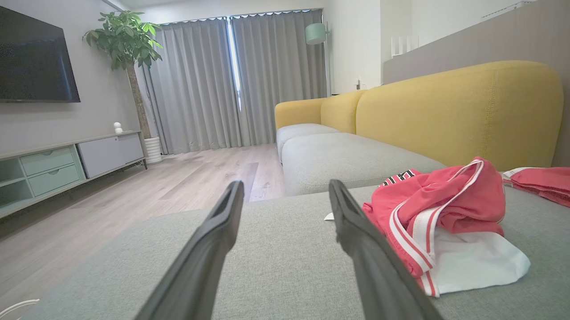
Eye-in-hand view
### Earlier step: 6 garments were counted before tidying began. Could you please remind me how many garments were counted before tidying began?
6 garments

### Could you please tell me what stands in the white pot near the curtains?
A leafy green plant with a tall trunk is in the white pot.

### Q: distance between the garment at column 441, row 213 and the spot at column 103, row 116?
3.39 metres

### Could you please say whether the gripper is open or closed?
It is open.

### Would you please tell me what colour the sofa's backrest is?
The sofa's backrest is yellow.

